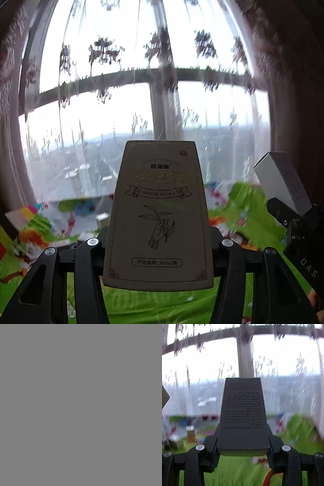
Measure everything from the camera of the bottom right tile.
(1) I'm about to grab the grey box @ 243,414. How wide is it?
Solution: Approx. 40 mm.
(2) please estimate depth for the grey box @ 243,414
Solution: Approx. 99 mm.
